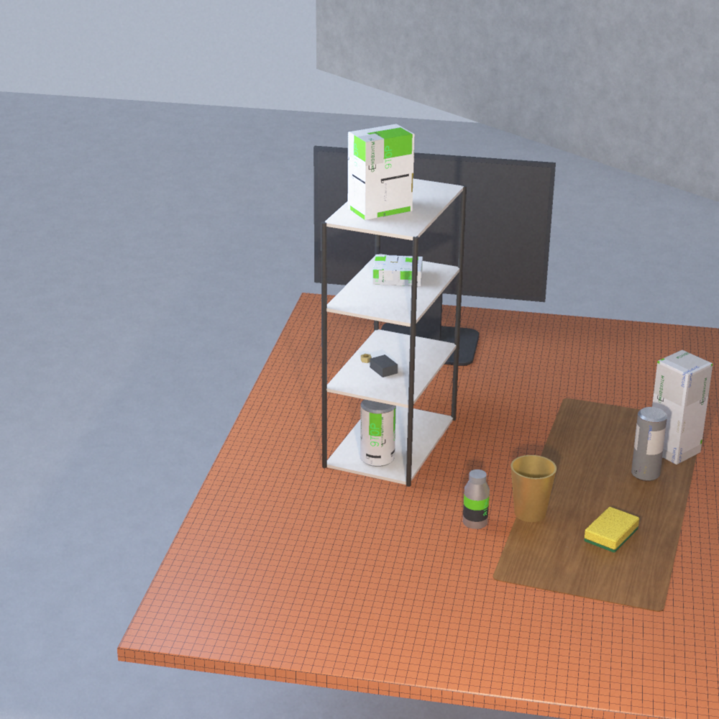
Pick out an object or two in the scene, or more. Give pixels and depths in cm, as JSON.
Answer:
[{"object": "bottle", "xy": [476, 500], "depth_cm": 250.3}, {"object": "cup", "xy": [532, 486], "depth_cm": 250.2}]

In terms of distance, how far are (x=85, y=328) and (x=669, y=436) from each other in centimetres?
277.3

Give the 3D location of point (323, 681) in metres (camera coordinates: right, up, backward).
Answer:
(-0.054, -0.493, -2.189)

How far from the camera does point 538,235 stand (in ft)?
9.820

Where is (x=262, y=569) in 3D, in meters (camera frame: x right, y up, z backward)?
(-0.165, -0.354, -2.419)

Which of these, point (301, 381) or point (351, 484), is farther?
point (301, 381)

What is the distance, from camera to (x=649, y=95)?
6.243 metres

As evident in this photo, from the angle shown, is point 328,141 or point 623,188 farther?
point 328,141

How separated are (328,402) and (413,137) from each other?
0.678m

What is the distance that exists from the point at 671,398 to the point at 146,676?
1456 millimetres

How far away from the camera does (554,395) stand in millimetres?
2967

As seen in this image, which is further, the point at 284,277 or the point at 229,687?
the point at 284,277

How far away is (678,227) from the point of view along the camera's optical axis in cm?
588.2

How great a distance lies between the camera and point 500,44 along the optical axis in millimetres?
6806

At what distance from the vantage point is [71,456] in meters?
4.252

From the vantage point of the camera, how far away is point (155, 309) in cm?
514.8

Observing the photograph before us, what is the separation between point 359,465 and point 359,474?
22 millimetres

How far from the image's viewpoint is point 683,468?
2.713m
